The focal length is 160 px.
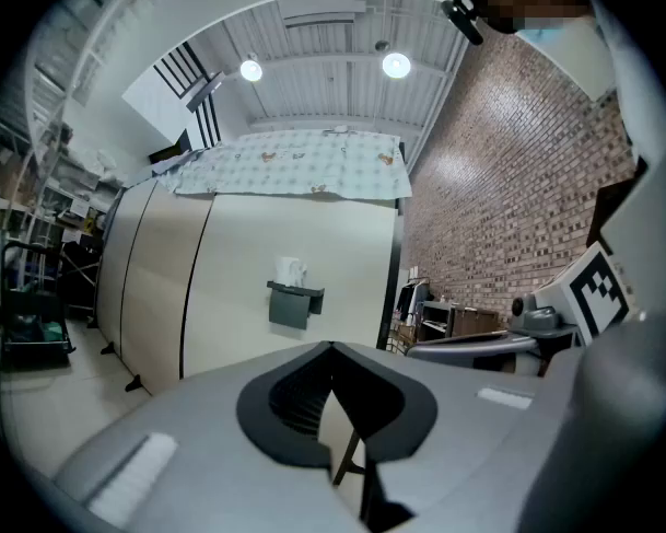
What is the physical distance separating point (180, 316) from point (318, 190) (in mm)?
919

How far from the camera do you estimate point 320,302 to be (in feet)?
1.935

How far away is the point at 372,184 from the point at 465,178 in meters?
2.821

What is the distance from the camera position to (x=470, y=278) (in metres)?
1.921

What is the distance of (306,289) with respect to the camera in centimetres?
50.0

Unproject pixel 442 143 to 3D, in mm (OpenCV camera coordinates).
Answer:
(2544, -2801, 2844)

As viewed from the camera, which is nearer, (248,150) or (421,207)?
(248,150)

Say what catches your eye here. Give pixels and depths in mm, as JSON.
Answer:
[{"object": "roll", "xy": [293, 271], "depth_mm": 545}]

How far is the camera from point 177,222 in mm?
736

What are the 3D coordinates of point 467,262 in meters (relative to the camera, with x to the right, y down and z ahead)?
(1.974, -0.049, 2.040)

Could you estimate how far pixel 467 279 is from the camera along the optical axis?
6.521 ft

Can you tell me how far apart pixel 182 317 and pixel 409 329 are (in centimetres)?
283.1

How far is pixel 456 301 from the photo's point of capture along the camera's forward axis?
2136 millimetres

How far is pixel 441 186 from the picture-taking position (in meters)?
2.955

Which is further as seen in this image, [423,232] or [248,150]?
[423,232]

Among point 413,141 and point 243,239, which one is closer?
point 243,239

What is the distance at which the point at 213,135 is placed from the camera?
226.5cm

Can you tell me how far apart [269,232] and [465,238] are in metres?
2.769
